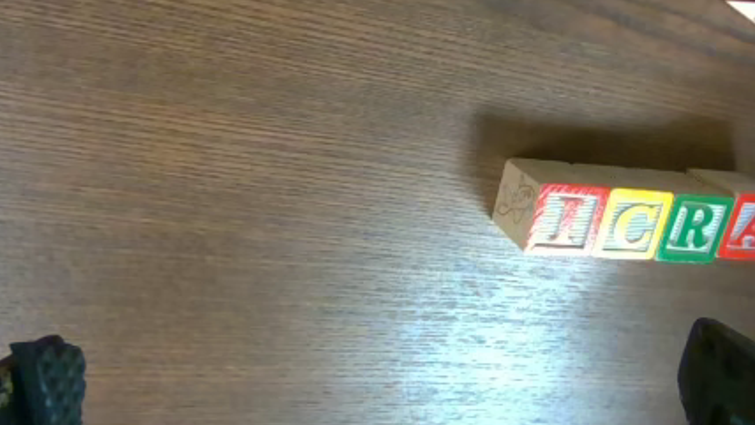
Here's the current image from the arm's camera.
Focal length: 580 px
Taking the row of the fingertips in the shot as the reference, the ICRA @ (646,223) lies above it.
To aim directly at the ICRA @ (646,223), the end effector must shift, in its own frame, down.
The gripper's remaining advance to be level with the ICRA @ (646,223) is 0.12 m.
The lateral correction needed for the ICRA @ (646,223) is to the right.
